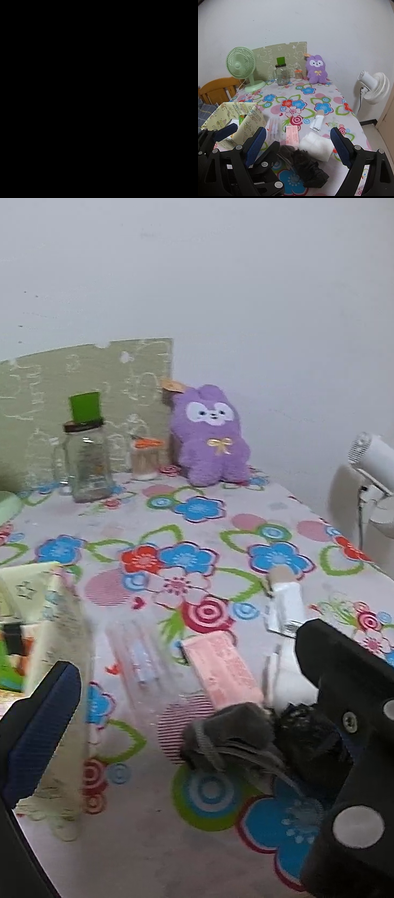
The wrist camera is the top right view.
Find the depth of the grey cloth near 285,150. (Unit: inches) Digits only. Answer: 7.3
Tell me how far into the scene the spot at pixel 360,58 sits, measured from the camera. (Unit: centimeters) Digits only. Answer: 60.3
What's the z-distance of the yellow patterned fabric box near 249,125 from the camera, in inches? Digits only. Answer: 8.7
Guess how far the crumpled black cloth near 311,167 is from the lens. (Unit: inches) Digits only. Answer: 6.2
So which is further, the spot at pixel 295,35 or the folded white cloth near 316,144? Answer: spot at pixel 295,35
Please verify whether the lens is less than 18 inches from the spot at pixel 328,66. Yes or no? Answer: no
